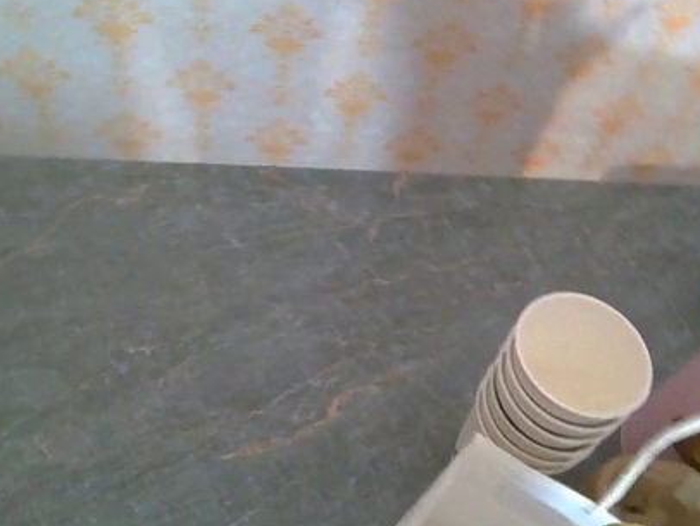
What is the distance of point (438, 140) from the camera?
722 millimetres

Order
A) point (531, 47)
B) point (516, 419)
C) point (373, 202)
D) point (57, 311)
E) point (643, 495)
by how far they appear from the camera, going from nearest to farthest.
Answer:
point (516, 419) < point (643, 495) < point (57, 311) < point (531, 47) < point (373, 202)

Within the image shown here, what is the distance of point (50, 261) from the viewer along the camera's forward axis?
0.612 meters

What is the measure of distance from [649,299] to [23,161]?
648 millimetres

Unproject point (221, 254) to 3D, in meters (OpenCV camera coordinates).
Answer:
(-0.120, -0.007, 0.647)

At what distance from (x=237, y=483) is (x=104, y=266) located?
23.5 centimetres

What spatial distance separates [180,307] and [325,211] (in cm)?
18.1

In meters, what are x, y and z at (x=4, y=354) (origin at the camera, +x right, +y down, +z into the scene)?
(-0.279, 0.074, 0.552)

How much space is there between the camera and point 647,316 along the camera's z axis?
68.8 centimetres

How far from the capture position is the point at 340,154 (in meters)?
0.723

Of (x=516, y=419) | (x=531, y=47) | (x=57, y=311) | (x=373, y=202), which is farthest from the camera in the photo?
(x=373, y=202)

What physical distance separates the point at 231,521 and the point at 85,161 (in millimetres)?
389

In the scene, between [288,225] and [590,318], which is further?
[288,225]

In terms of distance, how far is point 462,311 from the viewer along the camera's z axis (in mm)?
653

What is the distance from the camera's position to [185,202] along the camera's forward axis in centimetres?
67.7

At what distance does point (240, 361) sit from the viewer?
22.95 inches

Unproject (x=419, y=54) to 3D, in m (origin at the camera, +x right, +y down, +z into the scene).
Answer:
(0.065, -0.191, 0.635)

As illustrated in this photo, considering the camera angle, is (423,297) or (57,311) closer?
(57,311)

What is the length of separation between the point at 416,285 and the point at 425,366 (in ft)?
0.294

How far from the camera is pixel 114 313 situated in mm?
591

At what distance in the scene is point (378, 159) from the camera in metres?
0.736

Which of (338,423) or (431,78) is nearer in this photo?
(338,423)

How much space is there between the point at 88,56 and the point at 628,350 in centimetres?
49.8
